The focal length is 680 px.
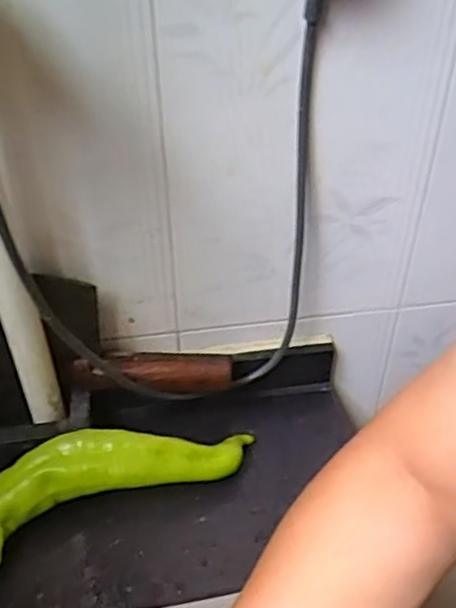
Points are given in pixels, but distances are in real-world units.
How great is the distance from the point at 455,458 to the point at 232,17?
28.5 centimetres

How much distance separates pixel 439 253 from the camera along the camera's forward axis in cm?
57.2

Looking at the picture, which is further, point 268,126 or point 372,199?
point 372,199

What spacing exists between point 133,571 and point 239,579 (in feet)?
0.254

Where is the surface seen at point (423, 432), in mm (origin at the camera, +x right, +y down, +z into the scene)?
(102, 67, 344)

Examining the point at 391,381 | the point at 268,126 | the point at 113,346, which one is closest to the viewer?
the point at 268,126

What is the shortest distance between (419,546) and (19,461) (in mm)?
305

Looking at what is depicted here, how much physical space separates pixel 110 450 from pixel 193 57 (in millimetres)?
277

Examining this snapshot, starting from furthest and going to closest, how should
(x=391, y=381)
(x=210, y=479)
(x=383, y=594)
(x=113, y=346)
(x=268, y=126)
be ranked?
(x=391, y=381), (x=113, y=346), (x=210, y=479), (x=268, y=126), (x=383, y=594)

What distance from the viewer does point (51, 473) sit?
500 millimetres

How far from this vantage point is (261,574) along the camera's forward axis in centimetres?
36.1

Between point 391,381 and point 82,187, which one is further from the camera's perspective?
point 391,381

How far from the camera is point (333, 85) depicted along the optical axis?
1.508ft

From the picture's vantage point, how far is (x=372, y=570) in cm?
34.3

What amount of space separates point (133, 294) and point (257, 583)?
0.875ft

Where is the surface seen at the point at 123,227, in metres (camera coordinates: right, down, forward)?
(-0.074, -0.053, 0.514)

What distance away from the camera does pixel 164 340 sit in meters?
0.587

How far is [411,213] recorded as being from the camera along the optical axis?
0.543m

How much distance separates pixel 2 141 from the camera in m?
0.449

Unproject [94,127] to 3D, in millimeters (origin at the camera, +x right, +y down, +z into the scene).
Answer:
(-84, -111, 464)

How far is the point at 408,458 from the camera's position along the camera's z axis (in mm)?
345

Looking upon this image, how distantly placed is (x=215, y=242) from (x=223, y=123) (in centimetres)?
9.5

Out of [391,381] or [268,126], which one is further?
[391,381]
